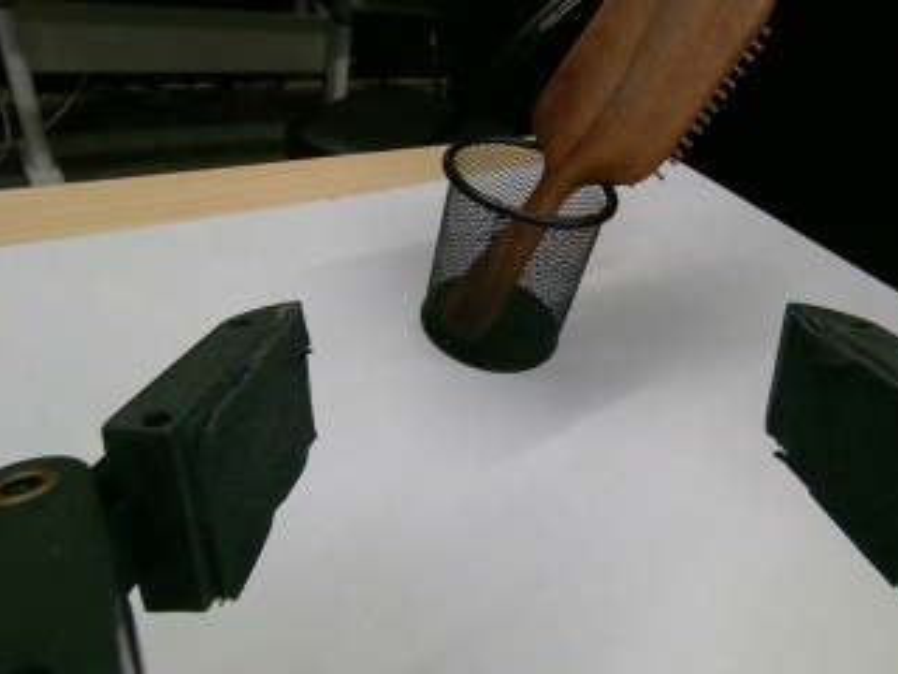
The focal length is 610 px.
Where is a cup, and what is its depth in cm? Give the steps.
Pixel: (492, 164)
Edge pixels: (441, 228), (577, 286)
Span in pixels = sqrt((577 - 441)^2 + (286 - 228)^2) = 148 px
True span ≈ 7.6 cm
Distance from the camera = focal length * true span / span in pixels = 610 * 7.6 / 148 = 31.3 cm
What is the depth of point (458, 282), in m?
0.312
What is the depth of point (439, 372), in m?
0.326
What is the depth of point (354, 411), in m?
0.292
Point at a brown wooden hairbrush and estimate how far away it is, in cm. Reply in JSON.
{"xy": [649, 65], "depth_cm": 30.6}
